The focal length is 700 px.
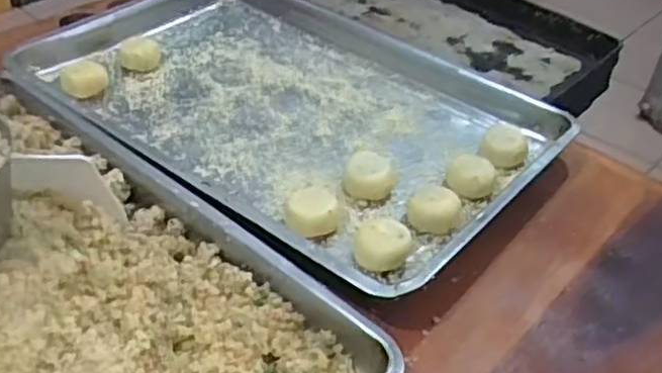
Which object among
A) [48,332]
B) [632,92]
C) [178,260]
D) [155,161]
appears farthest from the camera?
[632,92]

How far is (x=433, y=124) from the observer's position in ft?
2.82

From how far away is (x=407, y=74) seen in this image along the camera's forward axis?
0.94 m

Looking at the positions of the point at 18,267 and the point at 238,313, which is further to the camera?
the point at 238,313

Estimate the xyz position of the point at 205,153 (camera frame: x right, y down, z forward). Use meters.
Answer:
(-0.140, -0.037, 0.780)

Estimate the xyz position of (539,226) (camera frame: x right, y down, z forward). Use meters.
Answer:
(0.218, 0.042, 0.731)

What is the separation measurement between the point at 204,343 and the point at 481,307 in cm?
26.4

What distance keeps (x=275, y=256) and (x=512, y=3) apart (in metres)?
0.97

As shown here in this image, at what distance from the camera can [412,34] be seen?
1.32m

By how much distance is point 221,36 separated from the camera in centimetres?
98.4

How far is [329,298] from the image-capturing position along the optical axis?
571mm

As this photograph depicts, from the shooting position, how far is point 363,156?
74.2cm

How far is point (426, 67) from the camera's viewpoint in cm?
94.3

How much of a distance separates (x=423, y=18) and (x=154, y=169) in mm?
807

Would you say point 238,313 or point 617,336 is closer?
point 238,313

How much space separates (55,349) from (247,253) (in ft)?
0.61

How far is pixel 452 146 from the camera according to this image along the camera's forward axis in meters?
0.82

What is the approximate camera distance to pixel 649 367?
0.59 m

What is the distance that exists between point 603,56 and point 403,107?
0.52 m

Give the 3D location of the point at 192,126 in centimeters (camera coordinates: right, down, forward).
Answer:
(-16.2, -7.0, 81.8)

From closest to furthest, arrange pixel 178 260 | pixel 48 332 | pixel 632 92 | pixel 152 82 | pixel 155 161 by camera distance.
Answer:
pixel 48 332 → pixel 178 260 → pixel 155 161 → pixel 152 82 → pixel 632 92

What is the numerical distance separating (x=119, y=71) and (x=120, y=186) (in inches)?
10.89

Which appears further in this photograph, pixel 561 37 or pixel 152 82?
pixel 561 37
